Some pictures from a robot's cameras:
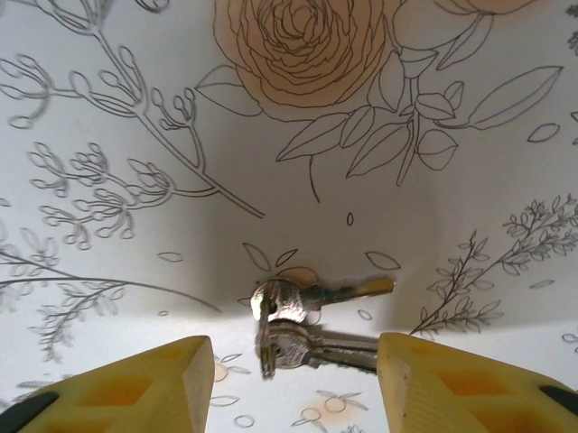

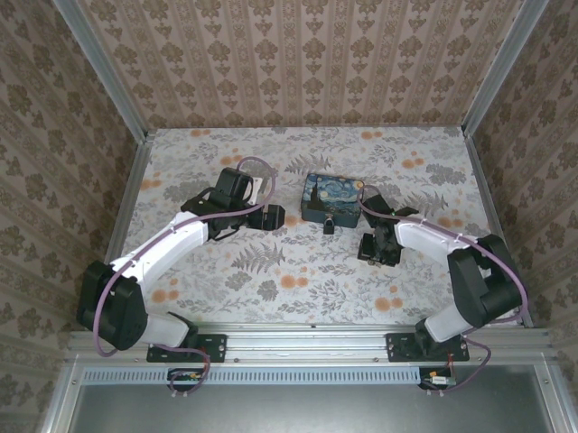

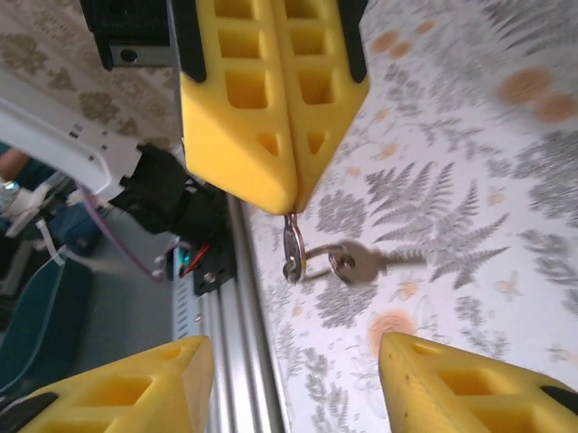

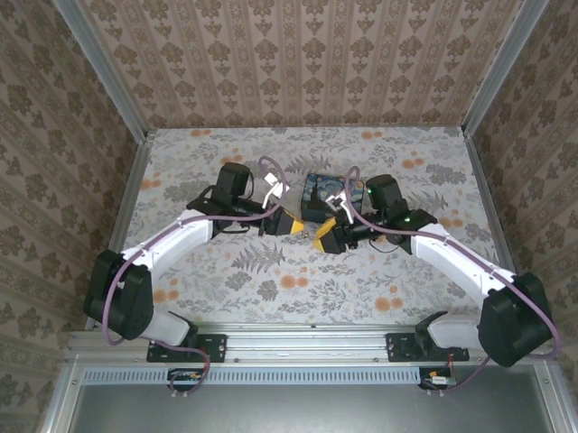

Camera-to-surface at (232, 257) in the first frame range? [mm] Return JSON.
{"result_mm": 96}
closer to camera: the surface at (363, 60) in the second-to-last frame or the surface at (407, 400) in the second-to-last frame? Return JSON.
{"result": "surface at (407, 400) in the second-to-last frame"}
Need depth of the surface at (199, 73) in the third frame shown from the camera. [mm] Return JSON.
{"result_mm": 81}
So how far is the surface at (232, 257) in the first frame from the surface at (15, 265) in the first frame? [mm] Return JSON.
{"result_mm": 66}
